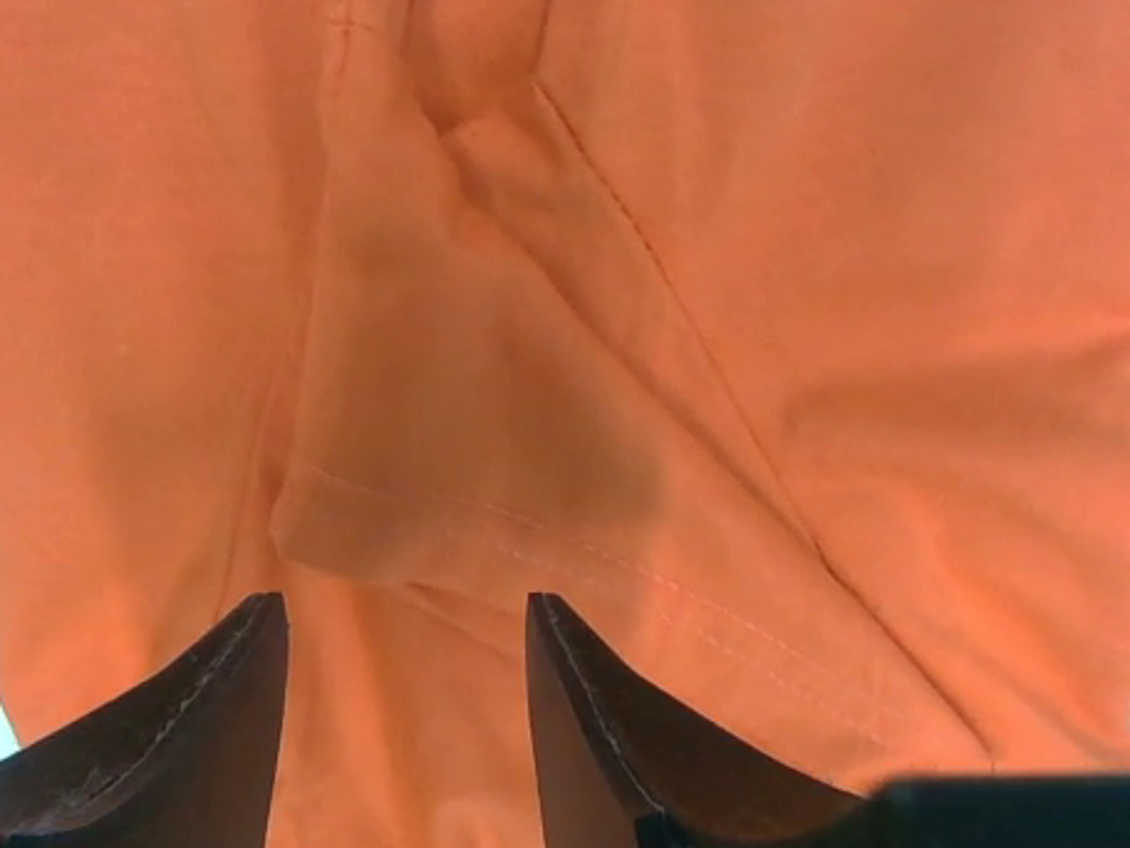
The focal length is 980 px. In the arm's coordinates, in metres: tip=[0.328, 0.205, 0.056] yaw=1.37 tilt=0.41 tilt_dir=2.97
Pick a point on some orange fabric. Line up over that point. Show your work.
Orange fabric: at (675, 259)
Where the gripper would land: (409, 537)
Error right in the image: about 0.042 m
Error up in the image: about 0.047 m
Image right, in the arm's axes = (cos(yaw), sin(yaw)) = (cos(1.37), sin(1.37)) = (0.199, 0.980)
Image up, in the arm's axes = (-sin(yaw), cos(yaw)) = (-0.980, 0.199)
Move = error right * image right + error up * image up = 0.042 * (0.199, 0.980) + 0.047 * (-0.980, 0.199) = (-0.038, 0.051) m
New position = tip + move = (0.328, 0.205) + (-0.038, 0.051) = (0.290, 0.256) m
Distance to move = sqrt((-0.038)^2 + 0.051^2) = 0.064 m
Lined up to begin with (within 0.02 m)? 0.064 >= 0.02, so no
